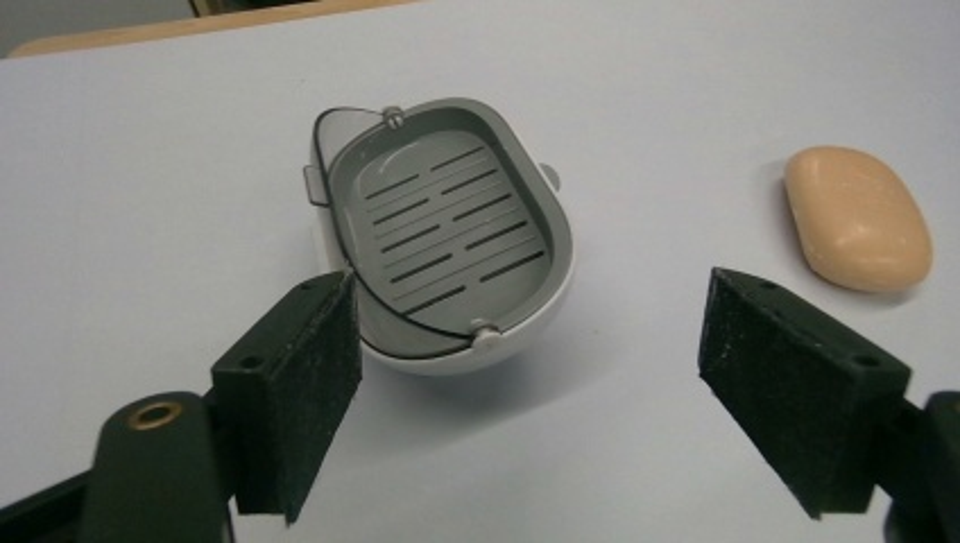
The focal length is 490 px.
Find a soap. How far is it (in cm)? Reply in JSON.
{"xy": [859, 216], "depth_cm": 22.4}
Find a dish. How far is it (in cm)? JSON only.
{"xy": [442, 231], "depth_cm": 19.9}
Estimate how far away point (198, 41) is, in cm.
35.1
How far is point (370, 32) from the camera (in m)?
0.366
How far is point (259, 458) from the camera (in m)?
0.068
